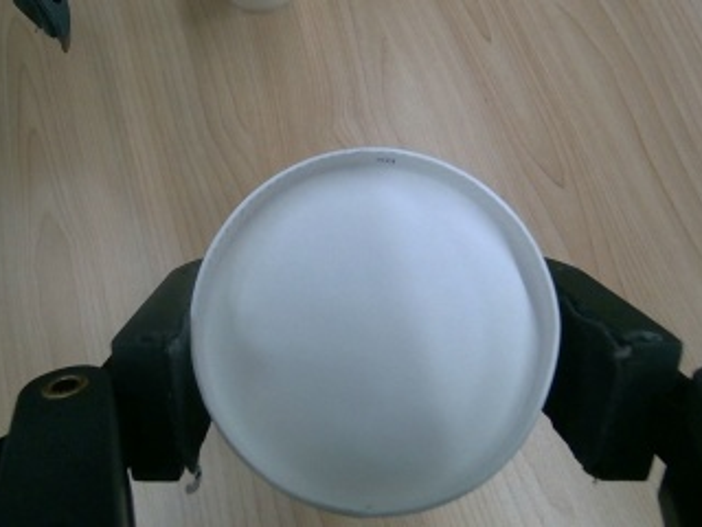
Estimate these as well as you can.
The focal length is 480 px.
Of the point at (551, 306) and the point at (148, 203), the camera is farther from the point at (148, 203).
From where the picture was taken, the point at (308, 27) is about 11.6 in away.
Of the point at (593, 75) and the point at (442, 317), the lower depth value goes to the point at (442, 317).
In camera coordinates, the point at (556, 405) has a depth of 3.3 in.
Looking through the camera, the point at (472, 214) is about 3.2 in away.
